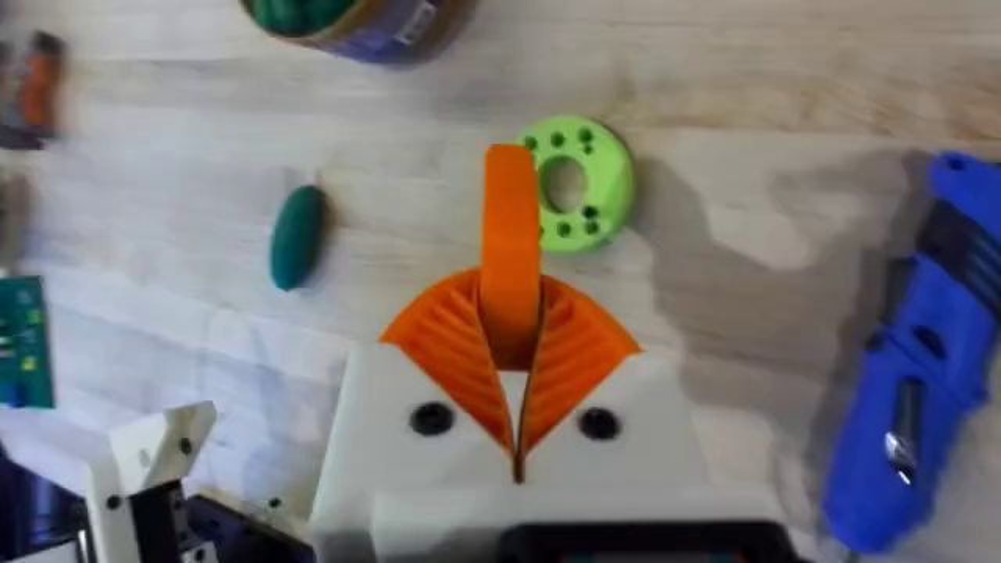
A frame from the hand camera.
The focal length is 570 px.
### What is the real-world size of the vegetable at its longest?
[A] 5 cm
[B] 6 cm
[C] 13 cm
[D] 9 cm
D

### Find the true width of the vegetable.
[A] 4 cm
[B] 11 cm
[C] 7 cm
A

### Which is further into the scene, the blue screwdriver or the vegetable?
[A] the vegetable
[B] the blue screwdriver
A

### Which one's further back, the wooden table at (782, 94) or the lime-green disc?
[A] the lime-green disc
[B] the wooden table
A

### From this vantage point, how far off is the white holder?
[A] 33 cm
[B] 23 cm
A

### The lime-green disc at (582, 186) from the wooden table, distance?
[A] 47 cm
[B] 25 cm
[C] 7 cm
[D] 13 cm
D

